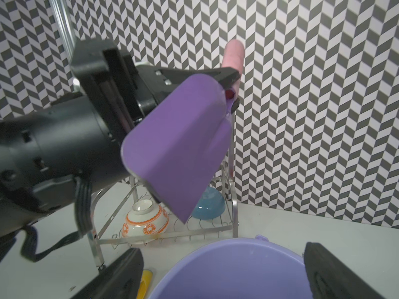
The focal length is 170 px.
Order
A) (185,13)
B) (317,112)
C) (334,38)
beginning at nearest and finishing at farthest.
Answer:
(334,38), (317,112), (185,13)

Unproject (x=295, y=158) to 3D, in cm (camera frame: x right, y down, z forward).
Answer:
(29.3, 2.6, 48.1)

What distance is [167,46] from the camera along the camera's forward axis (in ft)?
1.744

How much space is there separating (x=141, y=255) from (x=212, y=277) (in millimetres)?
160

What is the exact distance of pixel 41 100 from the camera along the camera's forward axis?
619 mm

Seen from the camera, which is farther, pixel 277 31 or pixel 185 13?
pixel 185 13

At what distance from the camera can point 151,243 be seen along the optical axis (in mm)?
442

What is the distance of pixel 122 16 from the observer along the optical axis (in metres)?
0.560

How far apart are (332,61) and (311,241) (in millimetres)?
427

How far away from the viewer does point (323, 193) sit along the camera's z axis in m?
0.475

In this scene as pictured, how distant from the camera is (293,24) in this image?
395 millimetres

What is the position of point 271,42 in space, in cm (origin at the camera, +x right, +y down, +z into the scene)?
(18.5, -25.5, 42.5)

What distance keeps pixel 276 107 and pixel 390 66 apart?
24.6 cm

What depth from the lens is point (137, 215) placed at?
0.398 metres

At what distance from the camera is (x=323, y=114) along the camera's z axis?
0.425 meters

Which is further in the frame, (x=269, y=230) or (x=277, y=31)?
(x=269, y=230)

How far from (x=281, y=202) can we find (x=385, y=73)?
406mm
